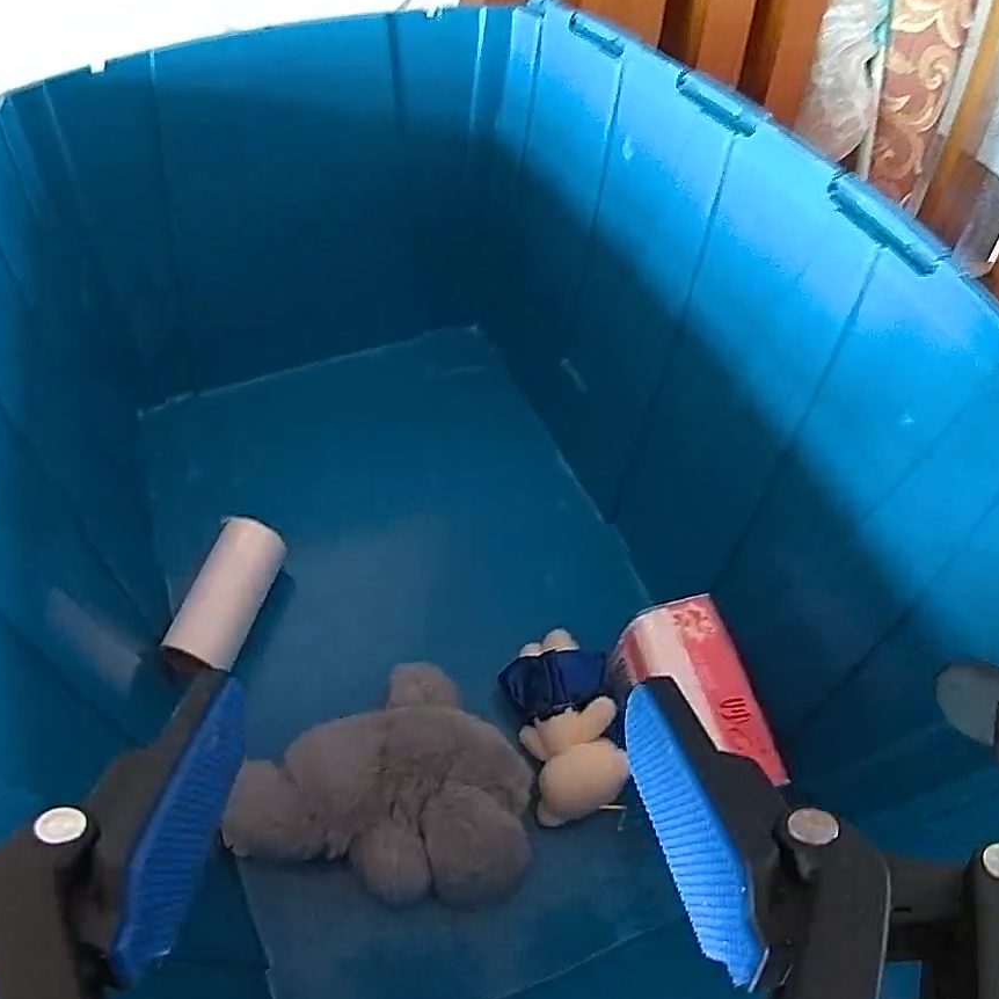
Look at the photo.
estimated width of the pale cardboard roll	1.8 in
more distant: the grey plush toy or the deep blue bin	the deep blue bin
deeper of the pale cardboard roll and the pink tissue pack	the pale cardboard roll
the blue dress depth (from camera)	15.3 in
